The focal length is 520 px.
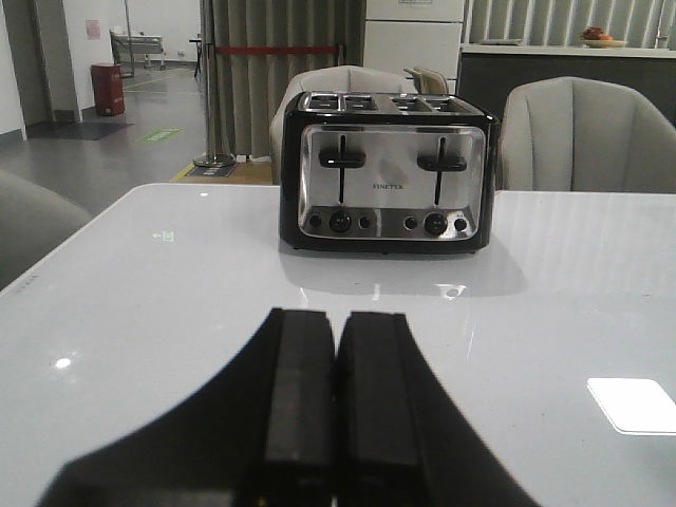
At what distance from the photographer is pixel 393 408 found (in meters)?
0.081

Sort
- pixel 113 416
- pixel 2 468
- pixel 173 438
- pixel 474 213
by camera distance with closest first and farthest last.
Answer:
pixel 173 438
pixel 2 468
pixel 113 416
pixel 474 213

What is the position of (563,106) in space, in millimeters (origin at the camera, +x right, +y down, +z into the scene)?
(638, -352, 1483)

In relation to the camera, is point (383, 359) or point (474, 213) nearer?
point (383, 359)

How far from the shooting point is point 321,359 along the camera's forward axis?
0.097m

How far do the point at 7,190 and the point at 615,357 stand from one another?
0.709 m

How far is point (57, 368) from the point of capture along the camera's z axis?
0.423 meters

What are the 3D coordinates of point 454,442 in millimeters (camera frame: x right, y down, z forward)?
(17, 30, 75)

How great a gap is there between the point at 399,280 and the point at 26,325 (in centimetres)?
37.3

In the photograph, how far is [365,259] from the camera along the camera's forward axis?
642 mm

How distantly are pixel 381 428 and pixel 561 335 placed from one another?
1.527 ft

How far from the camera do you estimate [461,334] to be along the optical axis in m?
0.487

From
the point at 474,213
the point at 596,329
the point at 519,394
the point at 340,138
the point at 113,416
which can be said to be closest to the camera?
the point at 113,416

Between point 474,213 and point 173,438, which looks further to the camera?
point 474,213

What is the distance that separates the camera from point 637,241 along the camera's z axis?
726mm

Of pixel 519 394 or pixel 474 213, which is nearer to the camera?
pixel 519 394

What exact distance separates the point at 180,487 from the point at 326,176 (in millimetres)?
560

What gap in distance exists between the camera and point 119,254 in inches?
25.10

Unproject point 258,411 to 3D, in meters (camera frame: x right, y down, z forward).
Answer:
(-0.012, 0.027, 0.077)

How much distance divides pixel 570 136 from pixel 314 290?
3.979ft

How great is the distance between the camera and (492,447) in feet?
1.169

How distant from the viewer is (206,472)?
61 millimetres

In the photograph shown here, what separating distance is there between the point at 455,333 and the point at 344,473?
43.5 centimetres
